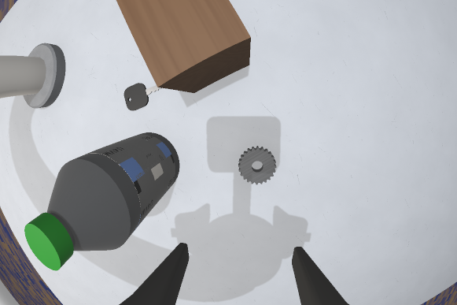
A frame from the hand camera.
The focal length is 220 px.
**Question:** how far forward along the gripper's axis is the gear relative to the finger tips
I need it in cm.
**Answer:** 10.8 cm

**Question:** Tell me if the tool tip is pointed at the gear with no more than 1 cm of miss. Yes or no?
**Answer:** No

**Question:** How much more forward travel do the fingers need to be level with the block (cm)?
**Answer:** 2.5 cm

